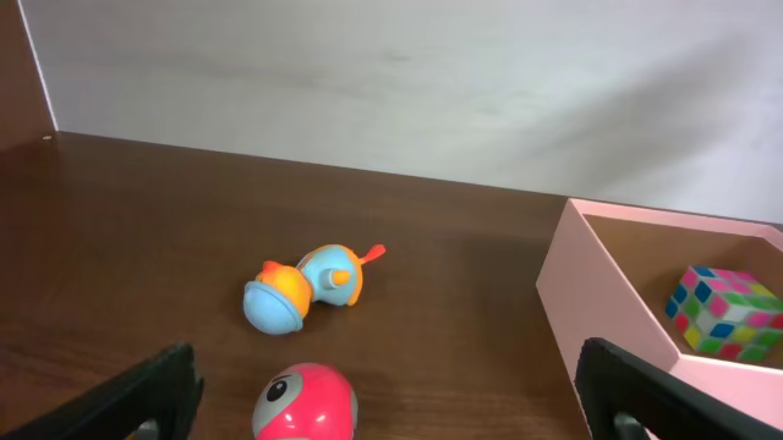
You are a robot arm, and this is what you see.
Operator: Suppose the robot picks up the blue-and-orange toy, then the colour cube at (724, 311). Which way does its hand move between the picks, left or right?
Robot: Right
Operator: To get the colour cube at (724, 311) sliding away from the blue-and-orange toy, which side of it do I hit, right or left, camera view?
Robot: Left
